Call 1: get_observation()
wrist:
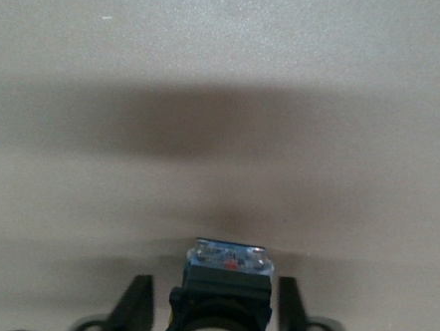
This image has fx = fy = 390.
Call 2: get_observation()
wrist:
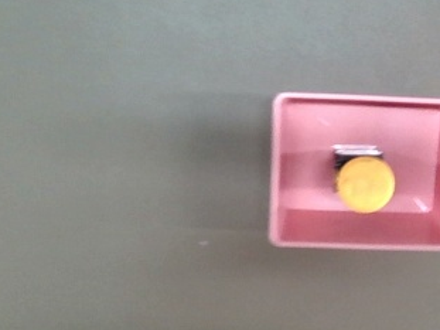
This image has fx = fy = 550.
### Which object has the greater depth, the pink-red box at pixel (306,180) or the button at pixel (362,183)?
Of the pair the pink-red box at pixel (306,180) and the button at pixel (362,183), the one farther out is the pink-red box.

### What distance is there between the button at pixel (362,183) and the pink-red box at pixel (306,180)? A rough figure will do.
In the real scene, the button at pixel (362,183) and the pink-red box at pixel (306,180) are separated by 0.09 metres, point to point.

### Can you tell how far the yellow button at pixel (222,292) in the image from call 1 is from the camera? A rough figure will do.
From the lens, the yellow button at pixel (222,292) in the image from call 1 is about 0.14 metres away.

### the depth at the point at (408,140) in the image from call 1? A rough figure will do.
Along the camera's viewing axis, the point at (408,140) in the image from call 1 is 0.16 metres out.

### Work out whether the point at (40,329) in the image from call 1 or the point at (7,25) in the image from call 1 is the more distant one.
For the point at (40,329) in the image from call 1 versus the point at (7,25) in the image from call 1, the deeper object is the point at (40,329) in the image from call 1.

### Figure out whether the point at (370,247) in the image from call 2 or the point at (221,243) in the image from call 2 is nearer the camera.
Between the point at (221,243) in the image from call 2 and the point at (370,247) in the image from call 2, the one more in the foreground is the point at (370,247) in the image from call 2.

